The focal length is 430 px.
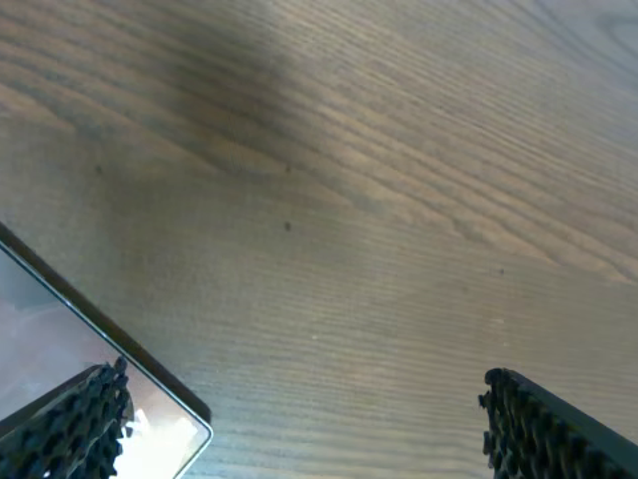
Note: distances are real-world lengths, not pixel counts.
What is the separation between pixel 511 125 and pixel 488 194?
6.7cm

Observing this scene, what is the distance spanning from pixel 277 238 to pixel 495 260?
0.558 feet

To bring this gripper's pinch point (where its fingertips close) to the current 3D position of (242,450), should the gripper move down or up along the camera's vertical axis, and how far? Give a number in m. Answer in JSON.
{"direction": "down", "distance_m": 0.079}

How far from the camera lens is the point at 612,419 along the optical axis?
0.35 metres

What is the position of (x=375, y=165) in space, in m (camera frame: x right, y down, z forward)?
(0.038, -0.049, 0.289)

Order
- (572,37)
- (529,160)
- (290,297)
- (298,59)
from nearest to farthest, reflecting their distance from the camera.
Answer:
(290,297) < (298,59) < (529,160) < (572,37)

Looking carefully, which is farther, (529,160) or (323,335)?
(529,160)

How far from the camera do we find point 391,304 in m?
0.28

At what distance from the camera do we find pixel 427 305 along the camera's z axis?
29.1 centimetres

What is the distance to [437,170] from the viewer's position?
0.31 m

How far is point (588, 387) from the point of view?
0.34 m

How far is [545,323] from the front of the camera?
0.33m

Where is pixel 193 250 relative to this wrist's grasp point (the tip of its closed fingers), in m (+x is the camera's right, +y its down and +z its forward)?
(-0.066, -0.028, 0.138)

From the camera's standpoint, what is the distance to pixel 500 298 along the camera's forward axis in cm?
31.8

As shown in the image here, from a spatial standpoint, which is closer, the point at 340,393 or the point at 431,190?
the point at 340,393

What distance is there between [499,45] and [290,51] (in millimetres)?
190

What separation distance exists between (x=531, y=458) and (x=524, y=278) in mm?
276

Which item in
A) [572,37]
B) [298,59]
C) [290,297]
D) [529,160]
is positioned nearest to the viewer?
[290,297]

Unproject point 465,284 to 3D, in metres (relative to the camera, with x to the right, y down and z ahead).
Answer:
(0.104, 0.032, 0.307)

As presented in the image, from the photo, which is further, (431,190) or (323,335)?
(431,190)

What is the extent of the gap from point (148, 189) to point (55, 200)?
0.04 m

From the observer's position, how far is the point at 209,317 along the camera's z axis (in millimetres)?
232

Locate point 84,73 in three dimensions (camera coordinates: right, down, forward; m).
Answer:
(-0.123, -0.086, 0.223)

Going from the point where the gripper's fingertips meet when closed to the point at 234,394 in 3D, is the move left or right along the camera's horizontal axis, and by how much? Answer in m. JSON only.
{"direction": "left", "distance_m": 0.044}

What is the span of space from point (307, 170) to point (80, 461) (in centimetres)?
21.2

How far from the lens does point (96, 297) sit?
0.693 ft

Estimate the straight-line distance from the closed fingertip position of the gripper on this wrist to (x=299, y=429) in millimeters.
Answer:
166
